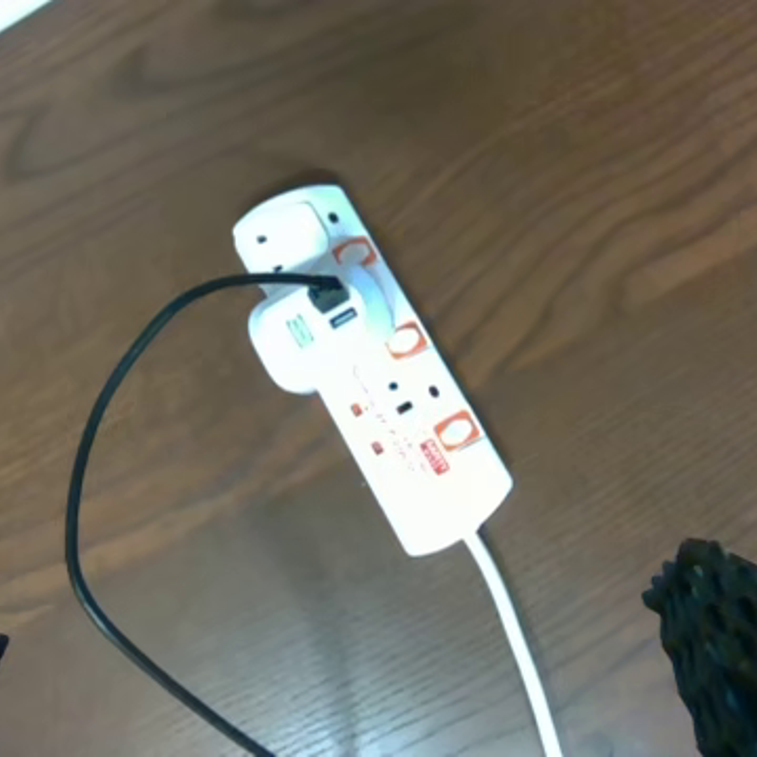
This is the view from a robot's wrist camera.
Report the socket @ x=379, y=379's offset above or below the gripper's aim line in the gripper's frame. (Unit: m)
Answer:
0.080m down.
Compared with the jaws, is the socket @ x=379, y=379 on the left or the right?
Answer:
Right.
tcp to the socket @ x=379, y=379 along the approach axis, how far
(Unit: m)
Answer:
Approximately 0.255m.
